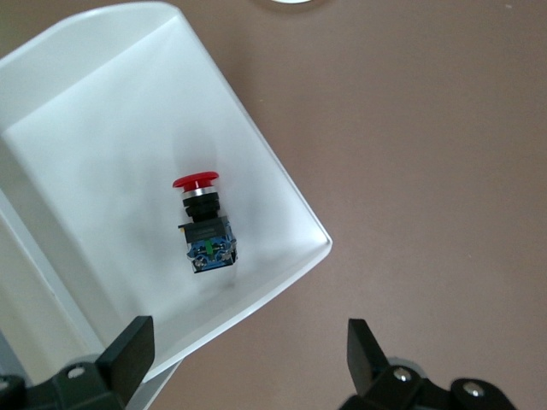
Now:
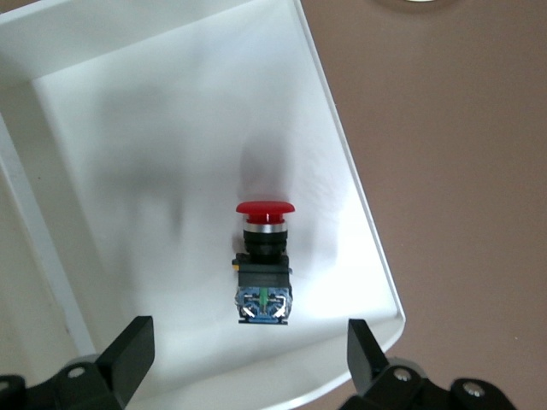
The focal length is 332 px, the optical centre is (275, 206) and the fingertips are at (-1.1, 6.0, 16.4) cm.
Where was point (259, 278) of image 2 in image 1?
[200, 233]
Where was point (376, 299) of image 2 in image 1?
[304, 230]
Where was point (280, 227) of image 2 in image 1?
[209, 189]
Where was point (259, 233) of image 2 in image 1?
[193, 197]
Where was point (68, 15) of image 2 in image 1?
[15, 74]
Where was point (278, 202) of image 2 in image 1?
[203, 172]
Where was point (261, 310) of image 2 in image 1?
[210, 258]
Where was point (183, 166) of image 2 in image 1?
[128, 167]
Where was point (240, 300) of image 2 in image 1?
[191, 255]
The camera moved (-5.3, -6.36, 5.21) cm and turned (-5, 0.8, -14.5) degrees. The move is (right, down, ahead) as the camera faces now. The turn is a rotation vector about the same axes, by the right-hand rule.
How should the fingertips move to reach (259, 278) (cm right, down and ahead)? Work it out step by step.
In image 1: (200, 233)
Lens distortion: small
Corrected for the turn = (200, 233) rotated by (5, -0.8, 14.5) degrees = (194, 184)
Parallax in y = 184 - 278 = -94 px
Pixels from centre = 184 - 206 = -22 px
Depth = (focal length · move down - pixels from centre · move ahead) / parallax = (332 · (-6.36) - (-22) · 5.21) / (-94) = (-2111.52 - (-114.62)) / (-94) = -1996.9 / (-94) = 21.2 cm
Right of the camera = (x - centre x) · depth / focal length = (259 - 275) · 21.2 / 332 = -1.0 cm
Down from the camera = (y - centre y) · depth / focal length = (278 - 206) · 21.2 / 332 = 4.6 cm
Offset = (right, down, depth) - fingertips = (-1.0, 4.6, 21.2) - (-1.1, 6.0, 16.4) = (0.1, -1.4, 4.8) cm
Between the fingers? no
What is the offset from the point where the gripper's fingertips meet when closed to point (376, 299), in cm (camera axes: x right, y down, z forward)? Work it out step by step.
In image 1: (304, 230)
Lens distortion: small
Corrected for the turn = (304, 230) rotated by (5, -0.8, 14.5) degrees = (296, 207)
Parallax in y = 207 - 299 = -92 px
Pixels from centre = 207 - 206 = 1 px
Depth = (focal length · move down - pixels from centre · move ahead) / parallax = (332 · (-6.36) - 1 · 5.21) / (-92) = (-2111.52 - 5.21) / (-92) = -2116.73 / (-92) = 23.0 cm
Right of the camera = (x - centre x) · depth / focal length = (376 - 275) · 23.0 / 332 = 7.0 cm
Down from the camera = (y - centre y) · depth / focal length = (299 - 206) · 23.0 / 332 = 6.4 cm
Offset = (right, down, depth) - fingertips = (7.0, 6.4, 23.0) - (-1.1, 6.0, 16.4) = (8.1, 0.4, 6.6) cm
Between the fingers? no
